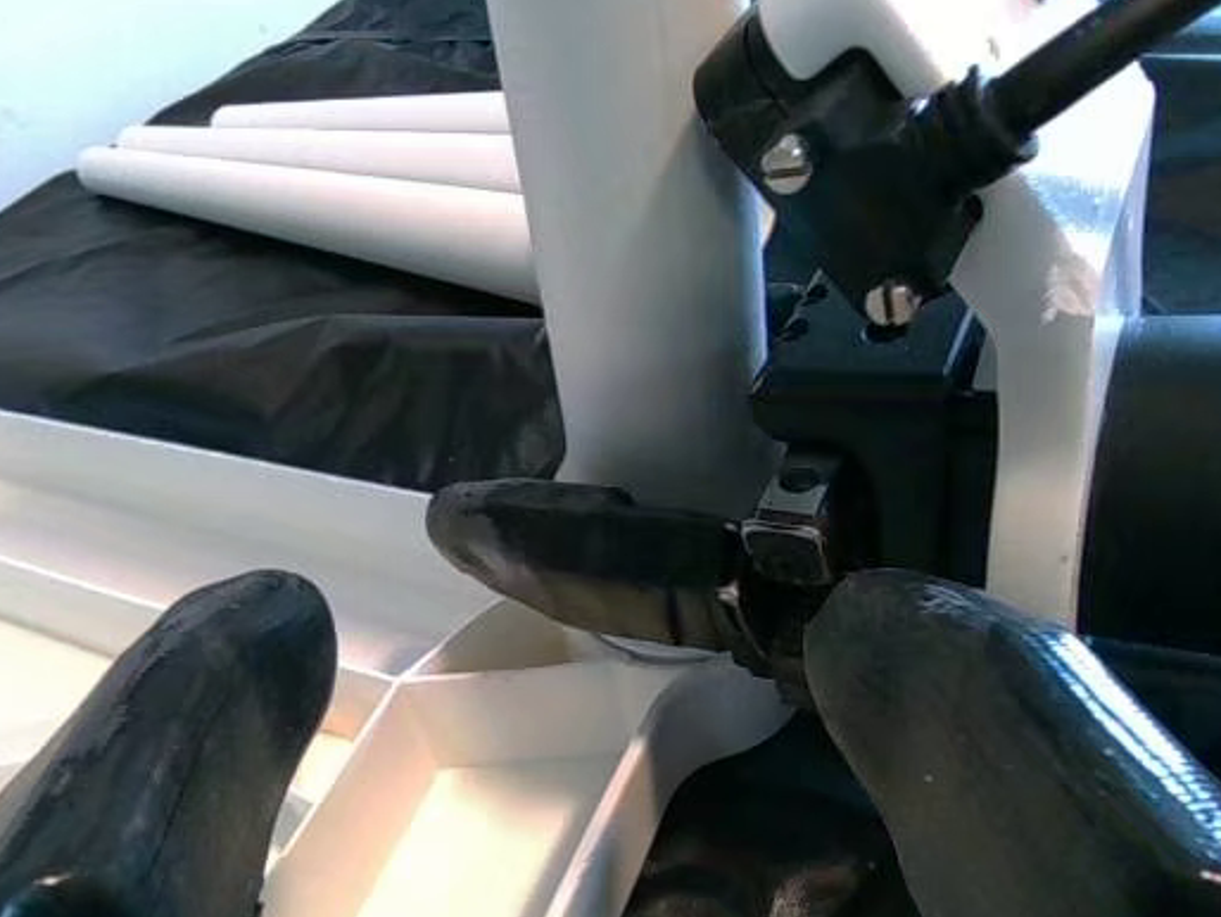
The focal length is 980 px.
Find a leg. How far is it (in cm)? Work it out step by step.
Location: (616, 234)
Endpoints: (530, 235), (757, 224)
Size in pixels = √((757 − 530)² + (235 − 224)²) = 227 px
Physical size ≈ 3.2 cm
Depth = focal length × physical size ÷ size in pixels = 980 × 3.2 ÷ 227 = 13.8 cm
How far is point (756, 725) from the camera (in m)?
0.17
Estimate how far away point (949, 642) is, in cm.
7.7
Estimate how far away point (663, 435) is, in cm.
14.7
